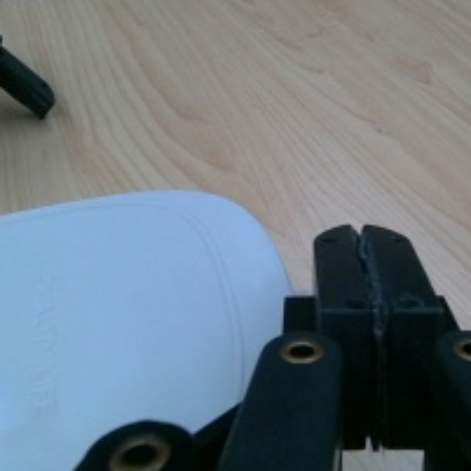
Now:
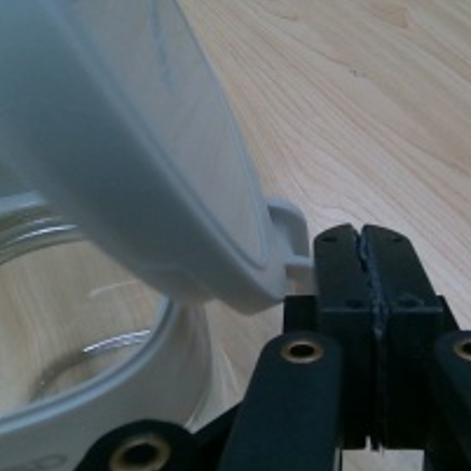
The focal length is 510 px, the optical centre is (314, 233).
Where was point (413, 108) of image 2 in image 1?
[437, 170]
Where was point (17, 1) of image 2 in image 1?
moved
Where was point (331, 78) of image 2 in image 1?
[356, 135]
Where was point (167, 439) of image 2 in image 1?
on the gripper
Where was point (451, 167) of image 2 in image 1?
out of view
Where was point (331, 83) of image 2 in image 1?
[356, 140]
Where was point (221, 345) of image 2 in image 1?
hidden
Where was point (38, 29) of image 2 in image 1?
moved
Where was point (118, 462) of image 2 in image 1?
on the gripper
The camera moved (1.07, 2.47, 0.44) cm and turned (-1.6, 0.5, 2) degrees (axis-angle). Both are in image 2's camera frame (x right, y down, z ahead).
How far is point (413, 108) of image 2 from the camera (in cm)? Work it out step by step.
Match in image 1: (437, 170)
Lens distortion: small
Without the rotation = (437, 170) rotated by (1.6, -0.5, -2) degrees = (430, 151)
Shift in y = 151 - 108 = 43 px
Pixels from centre = 151 - 233 = -82 px
Depth = (focal length · move down - pixels from centre · move ahead) / shift = (510 · 2.47 - (-82) · 0.44) / 43 = (1259.7 - (-36.08)) / 43 = 1295.78 / 43 = 30.1 cm
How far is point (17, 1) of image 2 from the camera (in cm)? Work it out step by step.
Match in image 1: it moved, so can't triangulate
Depth ≈ 5.5 cm
